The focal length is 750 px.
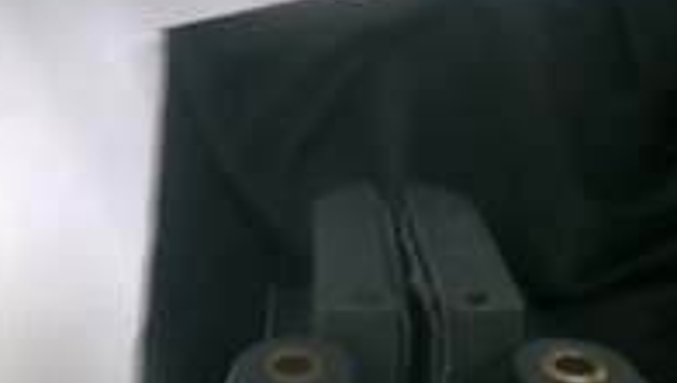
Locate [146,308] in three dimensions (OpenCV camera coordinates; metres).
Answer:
(-0.028, 0.017, 0.110)

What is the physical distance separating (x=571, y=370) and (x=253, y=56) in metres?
0.088

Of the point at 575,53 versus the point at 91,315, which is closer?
the point at 91,315

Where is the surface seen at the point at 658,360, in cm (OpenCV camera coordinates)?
(4.8, 2.6, 11.4)

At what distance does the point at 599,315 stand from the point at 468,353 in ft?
0.170

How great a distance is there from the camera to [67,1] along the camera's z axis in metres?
0.155

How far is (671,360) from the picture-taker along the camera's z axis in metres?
0.114

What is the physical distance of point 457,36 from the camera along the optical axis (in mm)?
145

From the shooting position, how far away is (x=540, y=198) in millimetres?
128

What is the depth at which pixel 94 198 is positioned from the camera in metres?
0.133

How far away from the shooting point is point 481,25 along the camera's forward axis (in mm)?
147

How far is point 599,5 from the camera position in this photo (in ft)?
0.508

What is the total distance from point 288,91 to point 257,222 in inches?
1.05

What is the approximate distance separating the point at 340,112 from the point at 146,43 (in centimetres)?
4.4

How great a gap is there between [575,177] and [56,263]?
0.090m

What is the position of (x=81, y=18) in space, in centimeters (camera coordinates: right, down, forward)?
(-5.3, -3.5, 15.2)

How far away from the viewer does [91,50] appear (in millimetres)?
149

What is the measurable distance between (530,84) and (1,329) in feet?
0.333

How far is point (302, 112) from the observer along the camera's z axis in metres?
0.132

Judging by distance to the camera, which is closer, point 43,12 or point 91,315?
point 91,315
